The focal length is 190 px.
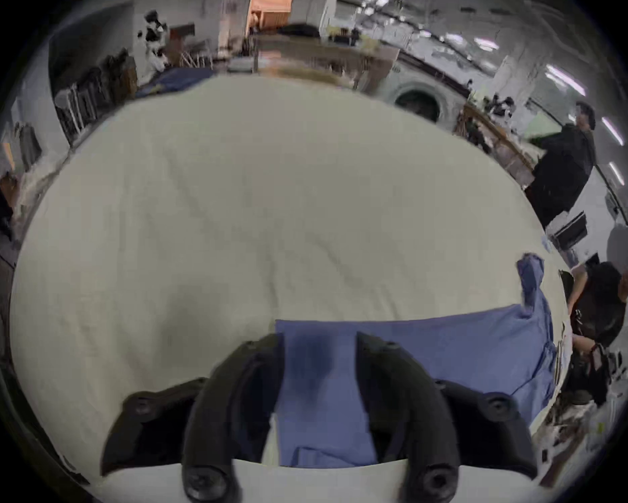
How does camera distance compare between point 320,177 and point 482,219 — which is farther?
point 482,219

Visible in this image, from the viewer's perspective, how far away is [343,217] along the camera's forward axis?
20.2cm

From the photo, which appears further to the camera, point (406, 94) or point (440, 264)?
point (406, 94)

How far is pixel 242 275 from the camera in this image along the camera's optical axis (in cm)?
15.2

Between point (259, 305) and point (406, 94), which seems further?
point (406, 94)

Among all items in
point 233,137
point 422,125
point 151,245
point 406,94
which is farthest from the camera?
point 406,94

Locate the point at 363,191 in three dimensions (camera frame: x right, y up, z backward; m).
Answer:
(0.063, 0.076, -0.231)

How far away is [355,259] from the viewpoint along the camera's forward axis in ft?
0.591

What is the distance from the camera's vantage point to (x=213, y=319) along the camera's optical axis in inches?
5.11

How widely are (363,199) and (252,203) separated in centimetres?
13.0

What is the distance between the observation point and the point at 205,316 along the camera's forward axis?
129 millimetres

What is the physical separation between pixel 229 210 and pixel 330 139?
209 millimetres

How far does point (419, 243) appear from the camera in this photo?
0.209 metres

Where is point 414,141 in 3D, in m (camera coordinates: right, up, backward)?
(0.245, 0.269, -0.375)

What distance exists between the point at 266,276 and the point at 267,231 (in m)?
0.044

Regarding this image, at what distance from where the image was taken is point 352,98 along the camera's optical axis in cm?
45.9

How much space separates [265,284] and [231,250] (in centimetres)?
4.4

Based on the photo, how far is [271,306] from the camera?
145 millimetres

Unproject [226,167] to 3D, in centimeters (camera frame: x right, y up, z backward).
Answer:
(-10.8, 10.4, -20.7)

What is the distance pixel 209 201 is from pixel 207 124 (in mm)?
199

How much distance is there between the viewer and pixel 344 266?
174 millimetres

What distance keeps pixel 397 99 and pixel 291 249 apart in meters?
1.343

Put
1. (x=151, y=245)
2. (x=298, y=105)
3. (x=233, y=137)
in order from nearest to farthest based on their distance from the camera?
(x=151, y=245), (x=233, y=137), (x=298, y=105)
